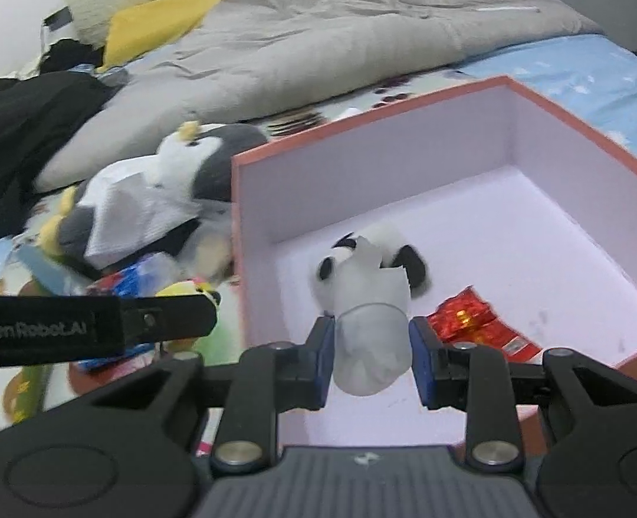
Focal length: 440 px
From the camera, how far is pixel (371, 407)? 31.9 cm
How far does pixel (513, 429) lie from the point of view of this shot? 6.2 cm
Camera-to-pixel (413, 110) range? 42.3 cm
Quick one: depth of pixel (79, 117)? 85.9 cm
